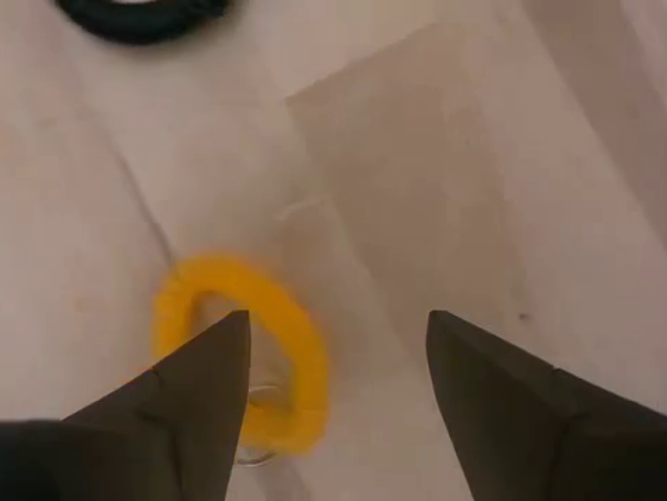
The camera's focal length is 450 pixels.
Question: Depth of the surface at (x=280, y=170) from the viewer?
A. 0.131 meters B. 0.080 meters
Answer: A

Question: Is the surface at (x=574, y=46) less than 0.1 meters out from the lens?
A. Yes B. No
Answer: B

Question: What is the direct line distance between the surface at (x=147, y=340) and the surface at (x=280, y=170)?
A. 0.065 meters B. 0.109 meters C. 0.038 meters D. 0.185 meters
Answer: A

Question: depth from camera for the surface at (x=24, y=281)
A. 0.279 meters B. 0.128 meters
Answer: B

Question: the surface at (x=559, y=89) further than 0.06 meters from cam
A. Yes B. No
Answer: A

Question: depth of the surface at (x=147, y=340)
A. 0.132 meters B. 0.078 meters C. 0.222 meters
Answer: A

Question: I want to know how far the surface at (x=550, y=203) is from the camera.
A. 0.072 meters B. 0.137 meters C. 0.261 meters D. 0.037 meters
Answer: B

